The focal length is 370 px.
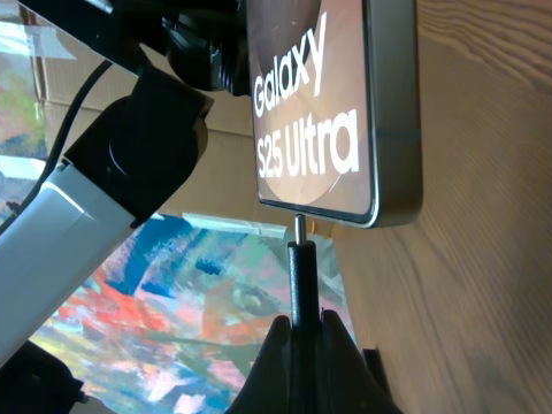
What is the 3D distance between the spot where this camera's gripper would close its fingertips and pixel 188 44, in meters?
0.16

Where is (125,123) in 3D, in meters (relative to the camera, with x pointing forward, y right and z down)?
(0.218, -0.086, -0.048)

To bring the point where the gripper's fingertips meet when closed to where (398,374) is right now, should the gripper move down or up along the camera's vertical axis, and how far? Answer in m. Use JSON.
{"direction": "down", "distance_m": 0.172}

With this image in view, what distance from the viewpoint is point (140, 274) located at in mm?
950

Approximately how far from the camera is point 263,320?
104.6 cm

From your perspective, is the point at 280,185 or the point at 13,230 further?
the point at 13,230

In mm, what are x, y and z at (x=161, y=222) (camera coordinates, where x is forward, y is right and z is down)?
(861, -258, 35)

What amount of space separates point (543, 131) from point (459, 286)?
0.16m

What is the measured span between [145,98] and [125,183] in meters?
0.05

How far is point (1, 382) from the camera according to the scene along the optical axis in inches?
11.62

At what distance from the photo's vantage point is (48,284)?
9.66 inches

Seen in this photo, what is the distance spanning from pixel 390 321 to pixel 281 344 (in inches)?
18.10

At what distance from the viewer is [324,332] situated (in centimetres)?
8.2

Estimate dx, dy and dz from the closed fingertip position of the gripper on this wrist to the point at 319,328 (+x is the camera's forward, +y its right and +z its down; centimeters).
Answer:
(-0.9, 0.5, -0.6)

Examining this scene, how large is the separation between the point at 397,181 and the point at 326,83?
0.03 m

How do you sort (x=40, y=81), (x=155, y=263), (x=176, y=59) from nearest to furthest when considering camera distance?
(x=176, y=59) → (x=40, y=81) → (x=155, y=263)

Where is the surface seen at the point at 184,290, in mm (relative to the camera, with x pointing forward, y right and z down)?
(981, -235, 216)

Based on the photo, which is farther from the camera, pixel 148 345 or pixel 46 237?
pixel 148 345

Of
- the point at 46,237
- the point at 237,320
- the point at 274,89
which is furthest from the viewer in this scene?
the point at 237,320

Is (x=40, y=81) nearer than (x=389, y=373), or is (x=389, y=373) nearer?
(x=389, y=373)

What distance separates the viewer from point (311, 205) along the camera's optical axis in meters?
0.08

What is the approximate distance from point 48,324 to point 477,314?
1.12 m

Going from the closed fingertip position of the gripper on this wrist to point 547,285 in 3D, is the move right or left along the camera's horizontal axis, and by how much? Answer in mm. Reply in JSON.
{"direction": "right", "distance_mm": 188}

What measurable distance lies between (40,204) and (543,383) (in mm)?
345

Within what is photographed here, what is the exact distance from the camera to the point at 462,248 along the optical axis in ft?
1.17

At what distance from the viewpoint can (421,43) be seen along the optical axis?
517 mm

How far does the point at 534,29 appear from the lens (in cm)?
29.9
